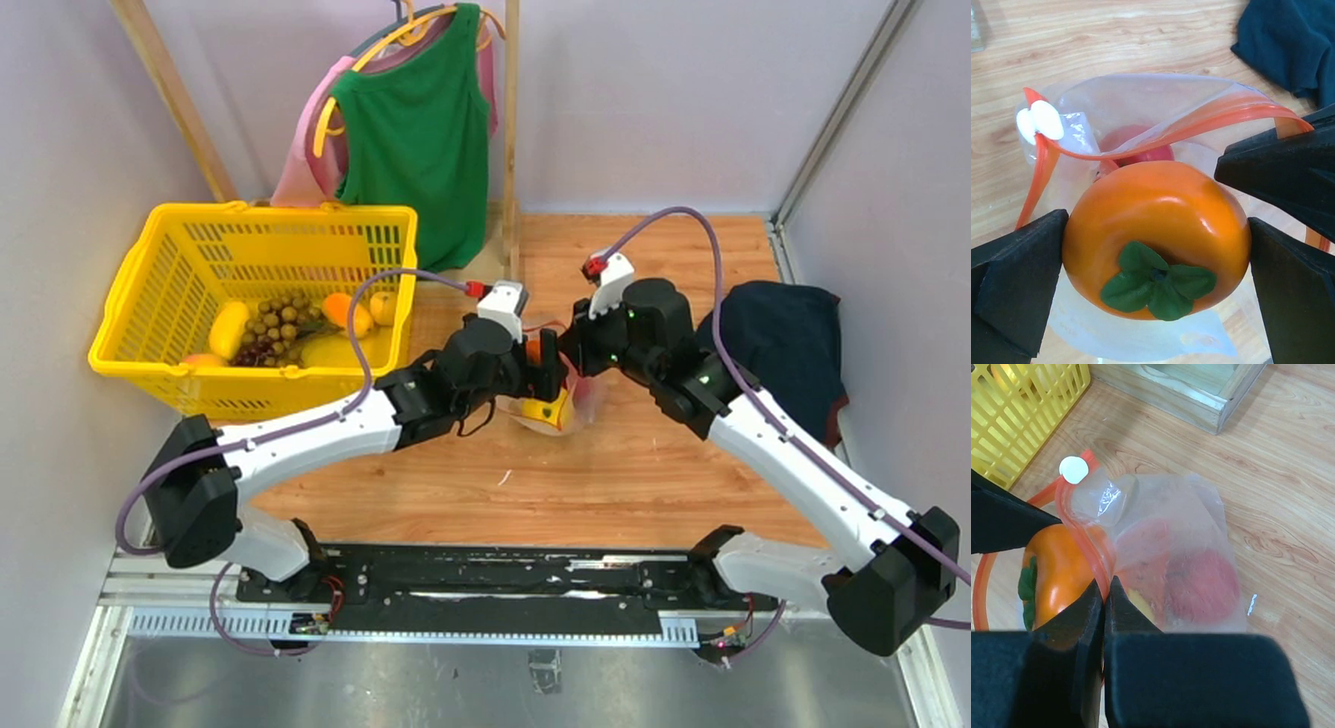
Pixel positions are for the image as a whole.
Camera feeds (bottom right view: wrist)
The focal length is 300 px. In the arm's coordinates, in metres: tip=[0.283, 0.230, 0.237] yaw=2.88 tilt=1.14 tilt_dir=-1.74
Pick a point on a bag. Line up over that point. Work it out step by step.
Bag: pixel (1182, 509)
Going straight down, the gripper lands at: (1106, 582)
Offset right in the picture ≈ 0.046 m
Offset up in the picture ≈ 0.112 m
Picture right, in the arm's axes = (cos(yaw), sin(yaw)) = (cos(2.88), sin(2.88)) = (-0.966, 0.259)
Picture up, in the arm's axes = (-sin(yaw), cos(yaw)) = (-0.259, -0.966)
Move = offset right * picture right + offset up * picture up = 0.046 * (-0.966, 0.259) + 0.112 * (-0.259, -0.966) = (-0.073, -0.096) m
New position = tip + move = (0.283, 0.230) + (-0.073, -0.096) = (0.210, 0.134) m
Length of the move = sqrt((-0.073)^2 + (-0.096)^2) = 0.121 m
Already lined up (within 0.02 m)? 0.121 >= 0.02, so no
